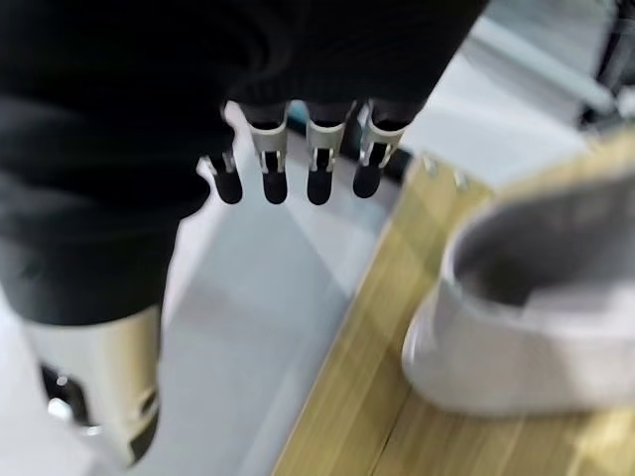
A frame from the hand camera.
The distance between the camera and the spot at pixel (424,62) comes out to 6.7 centimeters.
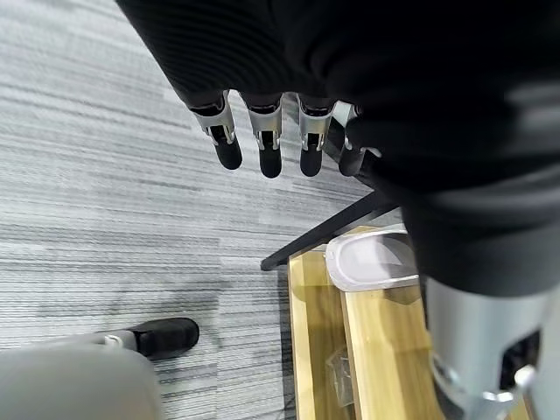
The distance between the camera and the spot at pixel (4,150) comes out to 53.4 centimeters.
